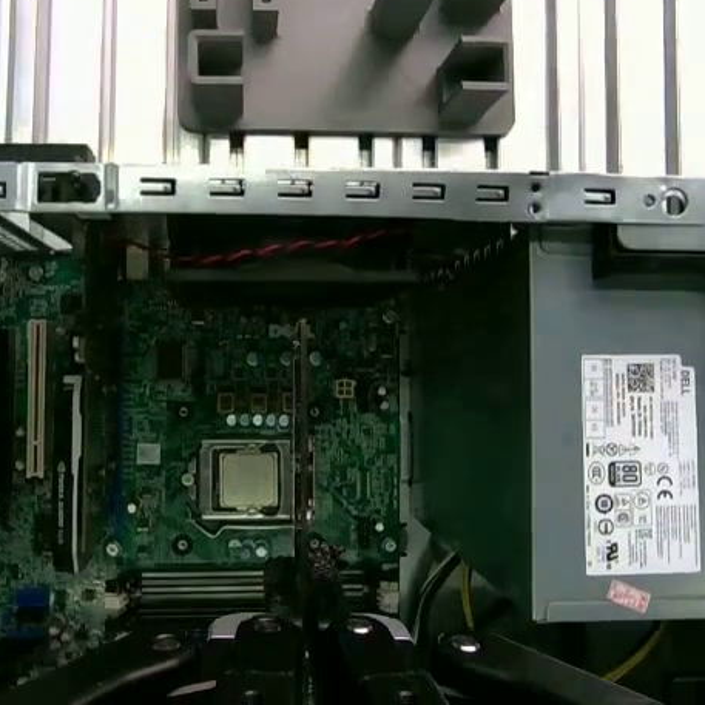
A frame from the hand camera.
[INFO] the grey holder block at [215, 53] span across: 2.8 cm
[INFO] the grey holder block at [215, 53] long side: 5.4 cm
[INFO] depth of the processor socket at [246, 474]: 34.4 cm
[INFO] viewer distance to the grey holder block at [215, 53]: 33.9 cm
